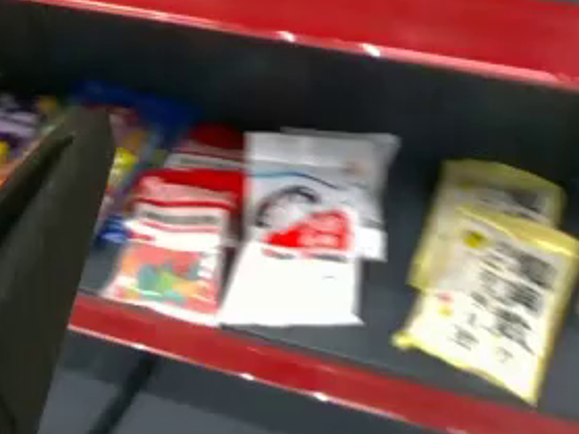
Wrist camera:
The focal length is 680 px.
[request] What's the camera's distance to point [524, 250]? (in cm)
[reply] 71.7 centimetres.
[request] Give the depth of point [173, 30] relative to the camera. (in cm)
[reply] 82.7 centimetres.
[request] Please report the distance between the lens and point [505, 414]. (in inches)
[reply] 25.4 inches.
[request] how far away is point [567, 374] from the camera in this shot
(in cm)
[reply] 65.1 centimetres.
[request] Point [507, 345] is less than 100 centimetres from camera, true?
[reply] Yes.
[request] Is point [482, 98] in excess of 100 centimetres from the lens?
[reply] No.
